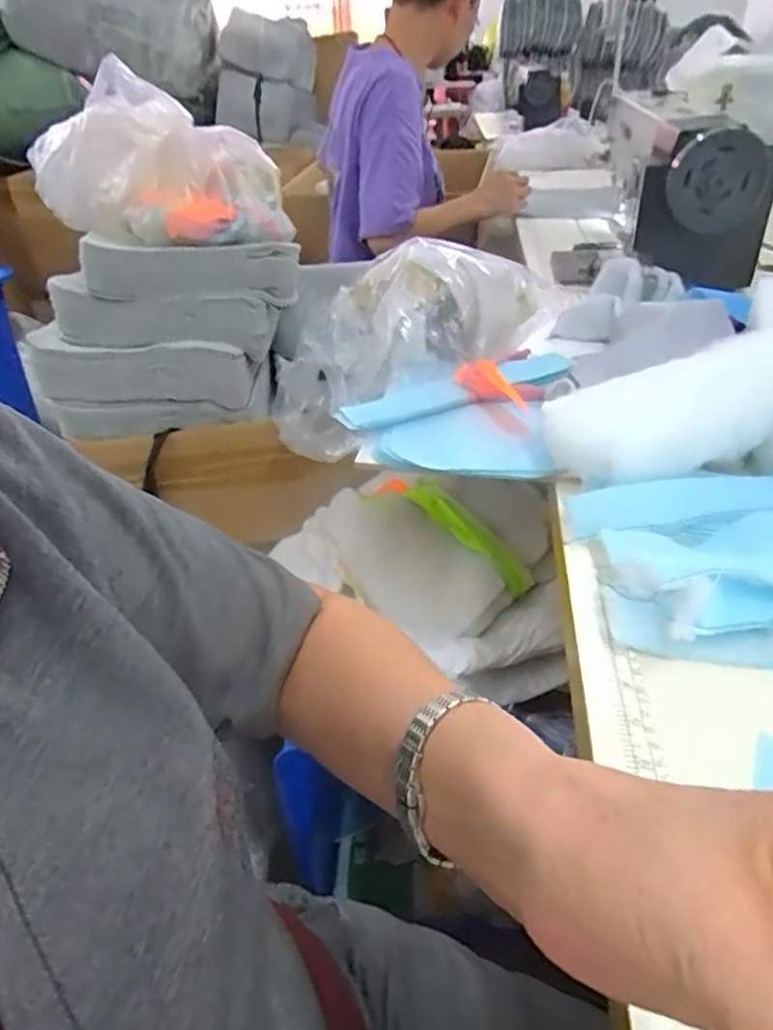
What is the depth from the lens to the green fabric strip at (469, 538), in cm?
73.7
